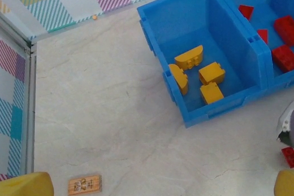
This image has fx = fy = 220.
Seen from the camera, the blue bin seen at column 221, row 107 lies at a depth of 38 cm.
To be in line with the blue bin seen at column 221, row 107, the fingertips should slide 10 cm right.
